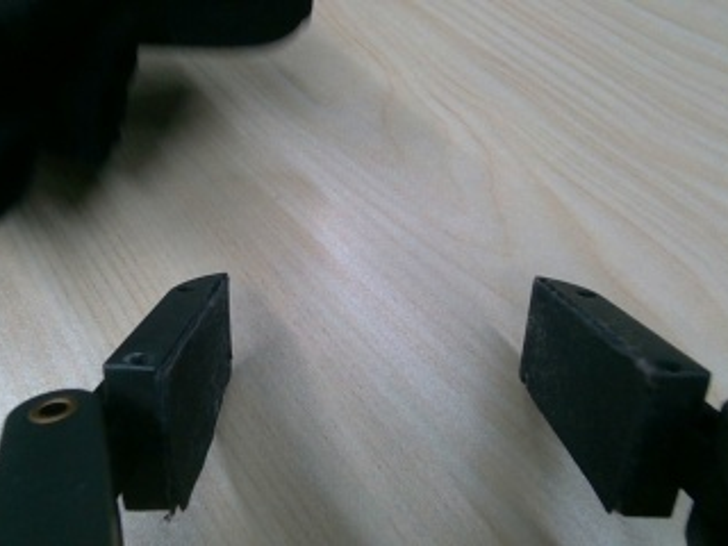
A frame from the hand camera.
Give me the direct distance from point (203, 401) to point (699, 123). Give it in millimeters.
~161 mm
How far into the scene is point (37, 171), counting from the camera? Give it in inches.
~5.1 in
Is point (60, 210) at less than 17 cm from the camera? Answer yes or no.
yes
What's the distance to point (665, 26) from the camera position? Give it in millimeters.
~178 mm
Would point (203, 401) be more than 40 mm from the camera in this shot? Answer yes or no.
yes
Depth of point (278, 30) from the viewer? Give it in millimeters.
~117 mm
